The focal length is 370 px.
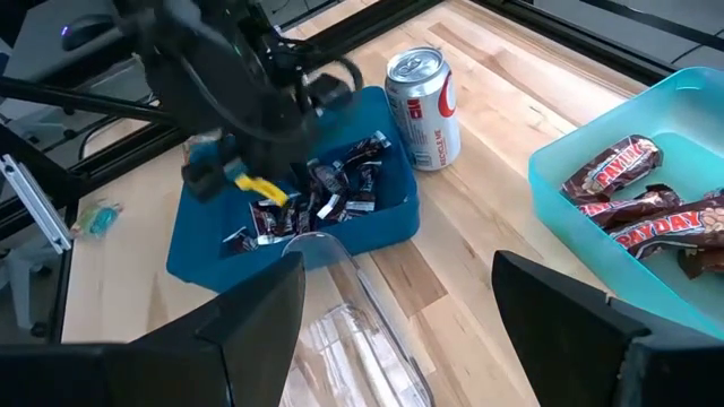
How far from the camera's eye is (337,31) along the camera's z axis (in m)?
0.654

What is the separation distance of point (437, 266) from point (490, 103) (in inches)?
9.13

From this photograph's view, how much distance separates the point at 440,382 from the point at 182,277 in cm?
25.4

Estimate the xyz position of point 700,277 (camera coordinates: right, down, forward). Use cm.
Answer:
(25.4, 5.7, 27.9)

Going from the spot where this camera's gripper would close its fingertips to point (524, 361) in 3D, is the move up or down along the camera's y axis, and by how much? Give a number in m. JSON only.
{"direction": "down", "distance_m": 0.020}

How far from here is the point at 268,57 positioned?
0.582 m

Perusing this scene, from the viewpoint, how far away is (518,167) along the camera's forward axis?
0.391 m

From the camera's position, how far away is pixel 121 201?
1.806 feet

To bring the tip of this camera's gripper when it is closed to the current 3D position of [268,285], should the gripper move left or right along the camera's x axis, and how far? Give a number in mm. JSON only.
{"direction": "left", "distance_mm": 33}

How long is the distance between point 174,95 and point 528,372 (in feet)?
0.819

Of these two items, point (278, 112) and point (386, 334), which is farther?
point (386, 334)

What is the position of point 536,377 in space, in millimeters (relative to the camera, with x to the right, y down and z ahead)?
(38, 40, 83)

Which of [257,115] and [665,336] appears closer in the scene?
[665,336]

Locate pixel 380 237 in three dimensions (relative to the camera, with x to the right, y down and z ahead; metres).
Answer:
(0.011, 0.034, 0.361)

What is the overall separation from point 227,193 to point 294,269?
42.9cm

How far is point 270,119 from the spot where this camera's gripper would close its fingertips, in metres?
0.215

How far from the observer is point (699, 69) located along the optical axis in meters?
0.317

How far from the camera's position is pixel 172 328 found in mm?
63

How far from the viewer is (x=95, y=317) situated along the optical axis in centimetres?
42.9

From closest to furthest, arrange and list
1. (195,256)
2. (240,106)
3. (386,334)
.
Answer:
(240,106), (386,334), (195,256)

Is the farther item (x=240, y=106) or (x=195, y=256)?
(x=195, y=256)

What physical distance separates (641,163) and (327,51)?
1.600ft

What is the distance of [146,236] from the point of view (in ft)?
1.600

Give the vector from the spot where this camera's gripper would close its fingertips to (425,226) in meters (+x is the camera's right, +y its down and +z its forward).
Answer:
(0.048, 0.005, 0.270)

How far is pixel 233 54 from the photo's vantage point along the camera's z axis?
23.8cm

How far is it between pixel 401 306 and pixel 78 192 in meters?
0.567

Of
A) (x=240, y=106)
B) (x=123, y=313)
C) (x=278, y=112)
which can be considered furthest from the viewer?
(x=123, y=313)
